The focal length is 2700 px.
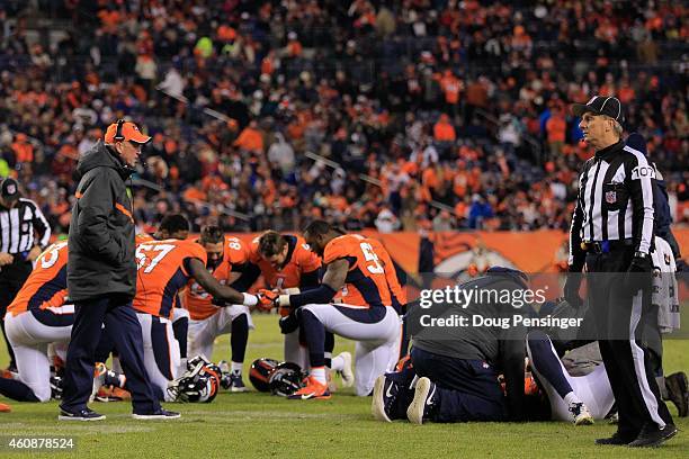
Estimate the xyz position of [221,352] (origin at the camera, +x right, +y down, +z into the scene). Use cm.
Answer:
(-131, 131, 2870)

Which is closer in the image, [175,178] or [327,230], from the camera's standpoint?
[327,230]

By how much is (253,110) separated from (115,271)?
3949cm

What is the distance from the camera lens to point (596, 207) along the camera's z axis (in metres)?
14.6

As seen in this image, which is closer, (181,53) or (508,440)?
(508,440)

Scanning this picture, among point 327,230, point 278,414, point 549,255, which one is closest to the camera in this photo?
point 278,414

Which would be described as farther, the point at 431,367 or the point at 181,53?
the point at 181,53

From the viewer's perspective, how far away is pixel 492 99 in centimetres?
5803

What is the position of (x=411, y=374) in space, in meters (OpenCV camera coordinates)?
(0.43, 0.92, 17.12)

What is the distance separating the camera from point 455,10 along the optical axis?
6306 centimetres

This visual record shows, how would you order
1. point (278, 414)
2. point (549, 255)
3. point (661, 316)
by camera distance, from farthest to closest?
1. point (549, 255)
2. point (278, 414)
3. point (661, 316)

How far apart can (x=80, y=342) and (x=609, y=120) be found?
3.74 metres

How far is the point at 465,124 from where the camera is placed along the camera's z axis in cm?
5712

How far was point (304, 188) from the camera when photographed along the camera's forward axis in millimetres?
50500

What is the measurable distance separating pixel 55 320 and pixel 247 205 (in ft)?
94.6

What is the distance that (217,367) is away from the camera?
70.2 ft

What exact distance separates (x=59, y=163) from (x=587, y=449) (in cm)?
3488

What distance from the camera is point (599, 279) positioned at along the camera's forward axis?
14344 millimetres

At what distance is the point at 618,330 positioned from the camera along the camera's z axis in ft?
46.6

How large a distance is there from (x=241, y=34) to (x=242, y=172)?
34.8 ft

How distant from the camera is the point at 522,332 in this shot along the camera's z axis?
1675cm

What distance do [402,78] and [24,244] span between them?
34128 millimetres

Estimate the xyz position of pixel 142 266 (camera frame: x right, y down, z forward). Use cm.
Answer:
(-149, 27, 1989)
